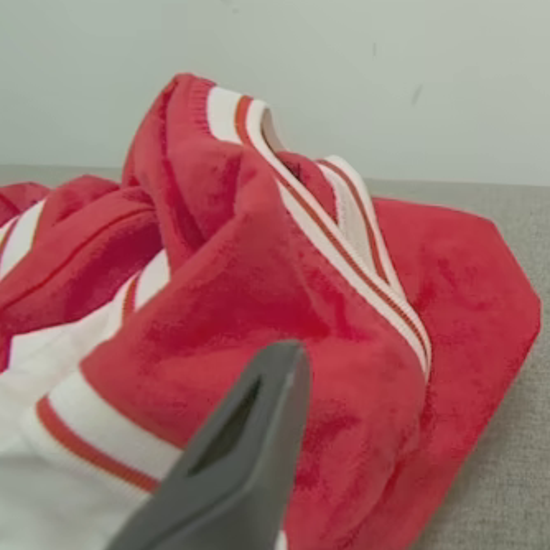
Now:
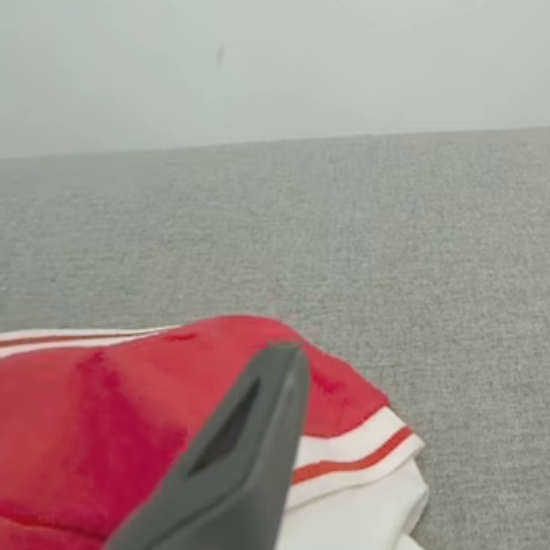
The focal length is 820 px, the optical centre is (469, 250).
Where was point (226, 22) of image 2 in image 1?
[424, 55]
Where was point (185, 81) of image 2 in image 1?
[376, 108]
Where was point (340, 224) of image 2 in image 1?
[546, 283]
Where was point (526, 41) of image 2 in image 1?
out of view
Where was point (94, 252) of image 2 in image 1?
hidden
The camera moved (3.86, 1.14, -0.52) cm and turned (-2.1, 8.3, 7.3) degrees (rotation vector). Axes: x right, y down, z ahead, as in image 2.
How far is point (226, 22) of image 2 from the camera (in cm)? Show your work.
Same point in image 1: (424, 55)
Lens distortion: small
Corrected for the turn = (424, 55) rotated by (2.1, -8.3, -7.3) degrees = (275, 34)
Shift in x = 275 − 226 = 49 px
Pixels from centre = 275 − 469 = -194 px
Depth = (focal length × move right − pixels from centre × move ahead) / shift = (820 × 3.86 − (-194) × (-0.52)) / 49 = (3165.2 − 100.88) / 49 = 3064.32 / 49 = 62.5 cm
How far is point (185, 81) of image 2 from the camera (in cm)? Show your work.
Same point in image 1: (376, 108)
Lens distortion: small
Corrected for the turn = (376, 108) rotated by (2.1, -8.3, -7.3) degrees = (232, 93)
Shift in x = 232 − 185 = 47 px
Pixels from centre = 232 − 469 = -237 px
Depth = (focal length × move right − pixels from centre × move ahead) / shift = (820 × 3.86 − (-237) × (-0.52)) / 47 = (3165.2 − 123.24) / 47 = 3041.96 / 47 = 64.7 cm
